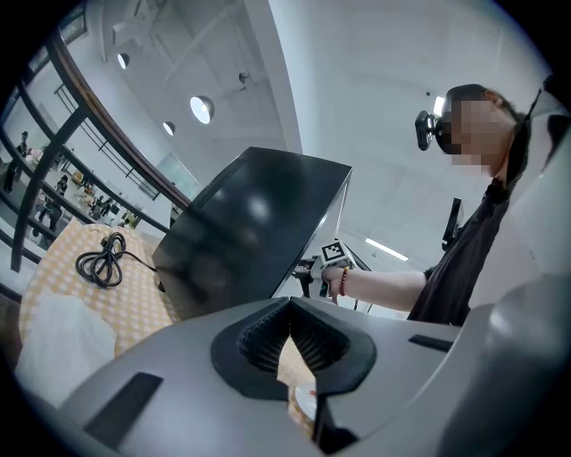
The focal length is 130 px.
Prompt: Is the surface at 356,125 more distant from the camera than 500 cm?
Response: nope

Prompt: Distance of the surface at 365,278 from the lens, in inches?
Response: about 11 in

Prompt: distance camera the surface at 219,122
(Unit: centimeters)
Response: about 228 cm

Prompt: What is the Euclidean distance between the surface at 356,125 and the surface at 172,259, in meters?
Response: about 2.92 m

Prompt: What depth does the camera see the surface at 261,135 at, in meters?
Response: about 2.22 m

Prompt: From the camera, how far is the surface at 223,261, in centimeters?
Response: about 23 cm

